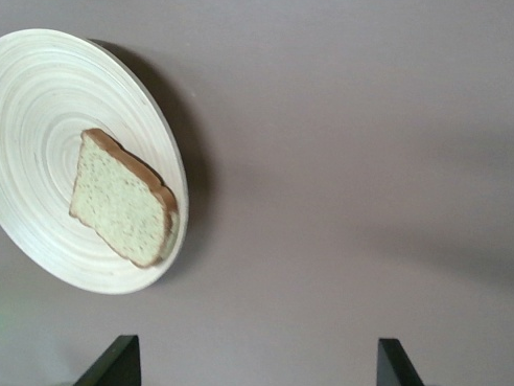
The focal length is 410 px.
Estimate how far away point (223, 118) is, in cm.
39.9
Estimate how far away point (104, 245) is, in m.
0.489
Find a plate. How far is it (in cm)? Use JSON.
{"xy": [43, 85], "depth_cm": 43.8}
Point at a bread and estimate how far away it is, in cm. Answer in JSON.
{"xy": [120, 198], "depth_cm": 43.6}
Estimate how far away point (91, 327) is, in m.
0.573
